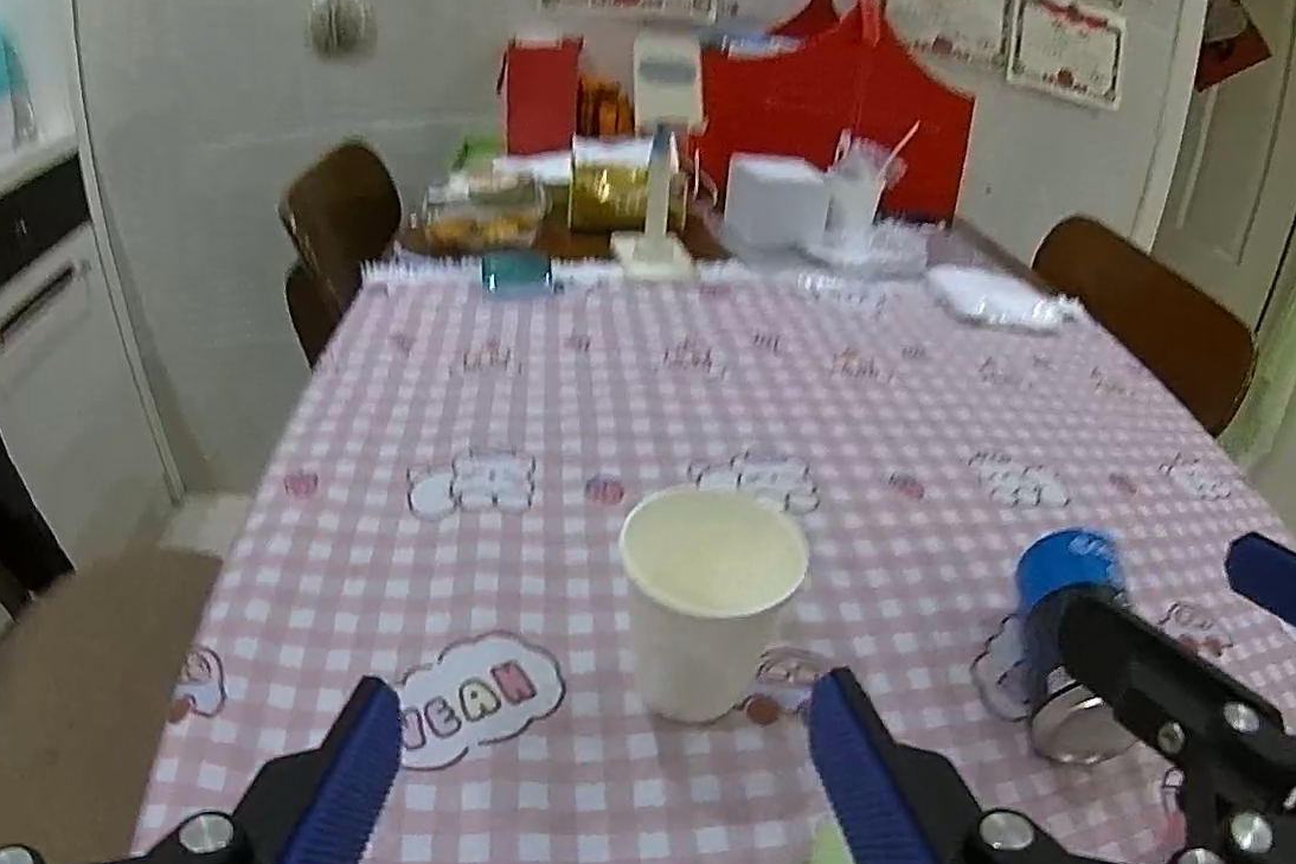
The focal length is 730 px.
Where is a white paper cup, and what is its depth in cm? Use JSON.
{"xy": [711, 563], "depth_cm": 29.1}
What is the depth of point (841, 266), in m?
0.734
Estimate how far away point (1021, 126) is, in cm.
106.2
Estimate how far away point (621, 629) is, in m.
0.359
